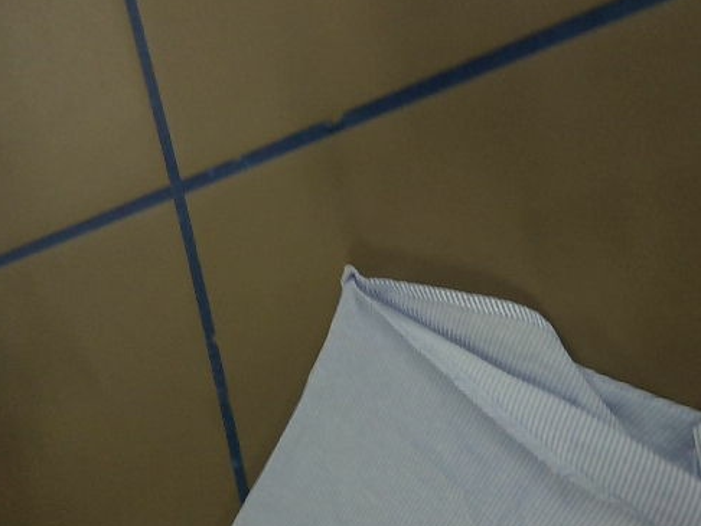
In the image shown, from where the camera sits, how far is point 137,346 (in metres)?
0.479

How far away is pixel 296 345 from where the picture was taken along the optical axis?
41.2 centimetres

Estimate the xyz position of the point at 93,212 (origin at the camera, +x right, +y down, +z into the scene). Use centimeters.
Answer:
(-18.7, -3.7, 49.4)

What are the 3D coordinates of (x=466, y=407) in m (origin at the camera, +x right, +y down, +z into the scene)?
(0.060, 0.075, 0.345)

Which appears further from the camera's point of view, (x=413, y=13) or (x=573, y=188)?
(x=413, y=13)

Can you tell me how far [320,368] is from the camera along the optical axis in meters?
0.388

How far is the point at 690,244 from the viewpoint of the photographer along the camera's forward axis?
0.977 feet

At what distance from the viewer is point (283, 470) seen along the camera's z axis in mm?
405

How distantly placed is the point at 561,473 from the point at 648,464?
4.0 centimetres

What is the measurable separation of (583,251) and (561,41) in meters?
0.104

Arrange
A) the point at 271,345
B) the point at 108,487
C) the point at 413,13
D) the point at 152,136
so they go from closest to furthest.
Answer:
1. the point at 413,13
2. the point at 271,345
3. the point at 152,136
4. the point at 108,487

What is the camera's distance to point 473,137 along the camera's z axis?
34.5 centimetres

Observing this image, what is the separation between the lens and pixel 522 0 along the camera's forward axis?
327 mm

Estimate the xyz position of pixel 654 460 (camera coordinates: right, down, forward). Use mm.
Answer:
(141, 92, 306)

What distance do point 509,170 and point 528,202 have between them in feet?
0.062

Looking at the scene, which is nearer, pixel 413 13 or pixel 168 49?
pixel 413 13

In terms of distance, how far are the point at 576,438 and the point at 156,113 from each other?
1.096 feet

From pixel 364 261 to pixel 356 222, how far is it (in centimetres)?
2.3

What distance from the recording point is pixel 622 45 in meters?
0.306

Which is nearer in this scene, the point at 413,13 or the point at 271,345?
the point at 413,13

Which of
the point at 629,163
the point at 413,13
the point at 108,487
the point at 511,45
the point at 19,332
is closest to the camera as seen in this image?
the point at 629,163

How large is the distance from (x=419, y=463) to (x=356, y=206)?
0.146m

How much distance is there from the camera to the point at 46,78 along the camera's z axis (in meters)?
0.511
